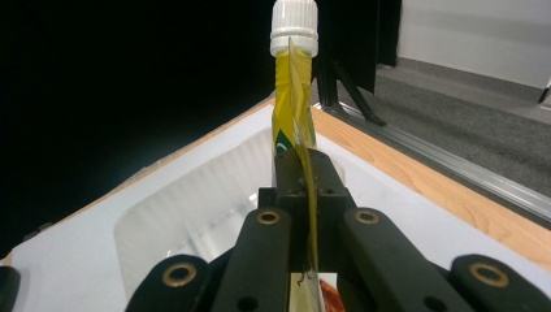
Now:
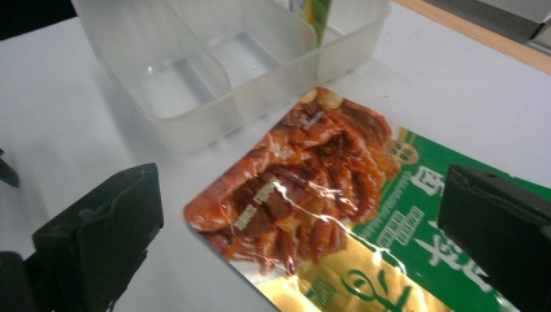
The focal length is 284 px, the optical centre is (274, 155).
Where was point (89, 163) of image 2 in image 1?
out of view
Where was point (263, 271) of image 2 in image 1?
out of view
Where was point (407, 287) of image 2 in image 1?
out of view
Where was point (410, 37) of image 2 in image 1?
[377, 201]
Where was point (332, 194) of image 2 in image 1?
out of view
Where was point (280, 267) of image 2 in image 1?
out of view
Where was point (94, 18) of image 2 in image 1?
[128, 238]
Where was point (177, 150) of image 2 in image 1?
out of view
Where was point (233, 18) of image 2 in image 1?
[233, 198]
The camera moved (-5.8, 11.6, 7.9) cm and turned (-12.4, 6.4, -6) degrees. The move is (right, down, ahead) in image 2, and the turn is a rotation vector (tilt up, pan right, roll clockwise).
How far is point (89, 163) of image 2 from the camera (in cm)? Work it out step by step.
Match in image 1: out of view, so can't triangulate
Depth ≈ 23.5 cm
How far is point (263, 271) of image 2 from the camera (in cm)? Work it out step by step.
Match in image 1: out of view, so can't triangulate
Depth ≈ 17.0 cm
